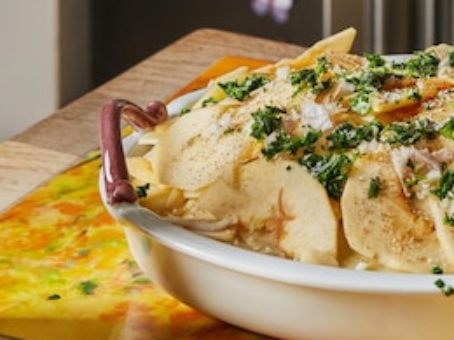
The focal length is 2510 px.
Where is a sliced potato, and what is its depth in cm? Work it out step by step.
Position in the image: (278, 210)
Edge pixels: (215, 182), (337, 239)
Apparent size = √((337 - 215)² + (239 - 182)²) = 135 px
True size ≈ 6.2 cm
Distance from the camera = focal length × true size / apparent size = 2510 × 6.2 / 135 = 115.3 cm
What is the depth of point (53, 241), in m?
1.27
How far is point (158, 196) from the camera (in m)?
1.17
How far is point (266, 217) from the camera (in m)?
1.14
